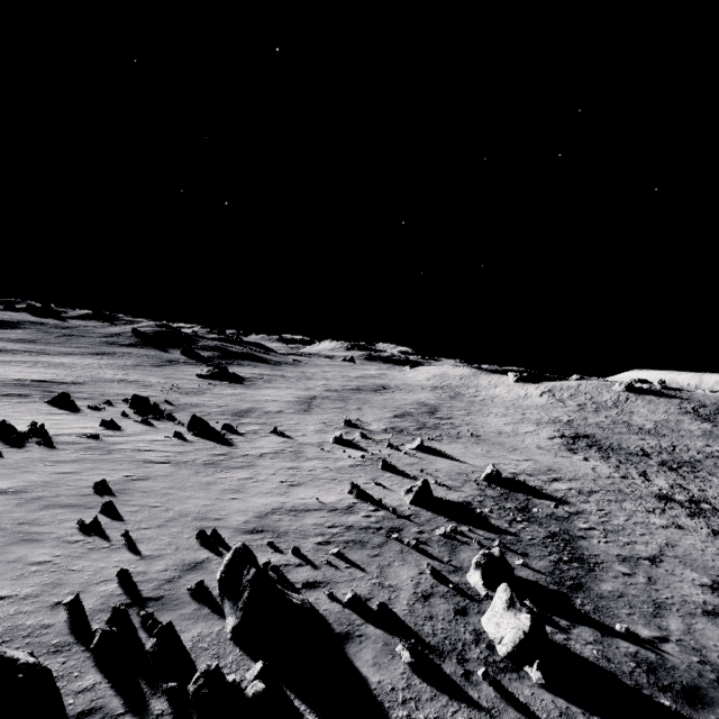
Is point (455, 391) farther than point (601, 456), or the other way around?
point (455, 391)

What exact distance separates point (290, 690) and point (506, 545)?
447 inches

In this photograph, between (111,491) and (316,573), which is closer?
(316,573)

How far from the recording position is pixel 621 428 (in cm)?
5053

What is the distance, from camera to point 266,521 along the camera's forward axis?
1292 centimetres

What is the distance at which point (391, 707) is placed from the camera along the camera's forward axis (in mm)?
6352

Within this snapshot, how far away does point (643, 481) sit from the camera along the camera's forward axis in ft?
95.5

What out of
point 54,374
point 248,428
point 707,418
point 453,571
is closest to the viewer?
point 453,571

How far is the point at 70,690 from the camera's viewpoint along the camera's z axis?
17.5 ft

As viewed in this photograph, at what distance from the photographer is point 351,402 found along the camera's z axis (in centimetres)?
5300

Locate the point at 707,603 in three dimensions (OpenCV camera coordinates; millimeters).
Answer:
(12294, 8639, 12711)

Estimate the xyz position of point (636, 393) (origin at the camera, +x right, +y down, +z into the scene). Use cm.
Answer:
(5334, 660, 6925)

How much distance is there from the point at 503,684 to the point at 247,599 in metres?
5.58

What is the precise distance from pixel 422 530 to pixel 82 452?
54.3 feet

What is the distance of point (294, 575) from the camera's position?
9.75 m

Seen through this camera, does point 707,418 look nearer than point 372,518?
No

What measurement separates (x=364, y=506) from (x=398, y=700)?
10.1m

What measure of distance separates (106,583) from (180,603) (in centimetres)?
172

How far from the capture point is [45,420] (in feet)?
79.5

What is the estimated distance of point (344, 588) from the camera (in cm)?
972

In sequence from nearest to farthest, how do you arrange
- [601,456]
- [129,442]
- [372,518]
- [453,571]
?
[453,571] → [372,518] → [129,442] → [601,456]

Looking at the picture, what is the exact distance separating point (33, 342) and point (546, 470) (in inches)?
3979

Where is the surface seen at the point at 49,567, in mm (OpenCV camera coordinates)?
(-6877, 4631, 7988)
